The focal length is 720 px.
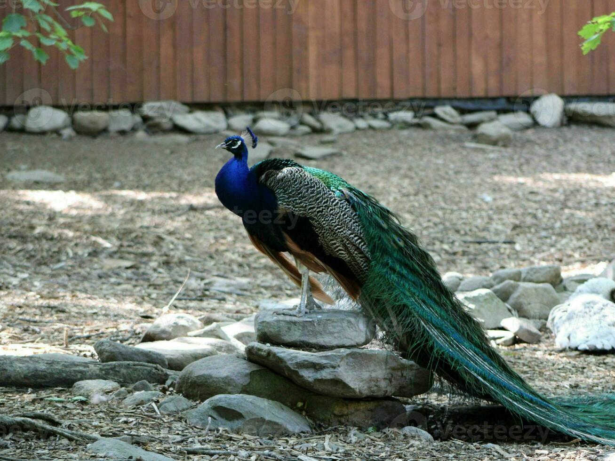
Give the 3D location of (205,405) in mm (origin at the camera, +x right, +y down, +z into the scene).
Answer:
(-580, 993, 4124)

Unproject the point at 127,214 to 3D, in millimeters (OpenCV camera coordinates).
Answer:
(-2326, -204, 9410)

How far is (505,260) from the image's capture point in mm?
8365

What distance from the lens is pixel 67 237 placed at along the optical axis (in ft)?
27.8

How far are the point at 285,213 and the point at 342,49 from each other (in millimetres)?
9037

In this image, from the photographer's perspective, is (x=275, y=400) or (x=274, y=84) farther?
(x=274, y=84)

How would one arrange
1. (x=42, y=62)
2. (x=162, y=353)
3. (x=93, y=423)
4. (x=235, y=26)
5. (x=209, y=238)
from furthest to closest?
(x=235, y=26) → (x=209, y=238) → (x=42, y=62) → (x=162, y=353) → (x=93, y=423)

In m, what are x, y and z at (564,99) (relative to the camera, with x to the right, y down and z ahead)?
(4.72, -2.39, 13.24)

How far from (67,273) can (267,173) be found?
3.82 m

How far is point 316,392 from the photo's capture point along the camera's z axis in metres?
4.37

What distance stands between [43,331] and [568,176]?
8056 mm

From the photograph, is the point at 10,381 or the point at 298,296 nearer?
the point at 10,381

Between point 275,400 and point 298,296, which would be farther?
point 298,296

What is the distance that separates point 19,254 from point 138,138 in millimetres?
4889

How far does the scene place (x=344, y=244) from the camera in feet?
14.4

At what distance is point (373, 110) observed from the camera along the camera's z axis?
1324 centimetres

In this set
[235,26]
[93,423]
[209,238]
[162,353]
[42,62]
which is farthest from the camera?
[235,26]

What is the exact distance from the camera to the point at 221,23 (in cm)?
1272

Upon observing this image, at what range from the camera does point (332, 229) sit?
436 centimetres

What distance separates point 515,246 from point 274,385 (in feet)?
16.8

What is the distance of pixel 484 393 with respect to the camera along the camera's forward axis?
419 cm

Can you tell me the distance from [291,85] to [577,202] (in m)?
5.44

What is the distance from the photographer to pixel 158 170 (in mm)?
11222
